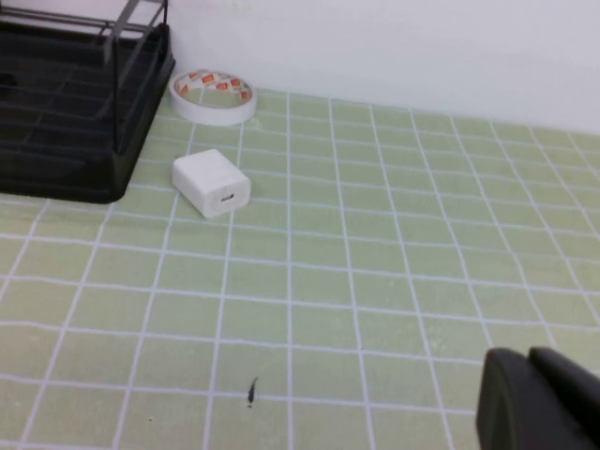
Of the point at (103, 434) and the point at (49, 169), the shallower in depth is the point at (103, 434).
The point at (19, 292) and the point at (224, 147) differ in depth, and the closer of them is the point at (19, 292).
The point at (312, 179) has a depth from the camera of five hundred fifty-six millimetres.
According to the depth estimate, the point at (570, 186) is six hundred twenty-eight millimetres from the camera.
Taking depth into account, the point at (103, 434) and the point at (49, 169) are two hundred thirty-four millimetres apart.
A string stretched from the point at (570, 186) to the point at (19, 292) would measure five hundred fifty-one millimetres.
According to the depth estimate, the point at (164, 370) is three hundred sixty-four millimetres from the camera.
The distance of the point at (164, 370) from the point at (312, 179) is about two hundred fifty-eight millimetres.
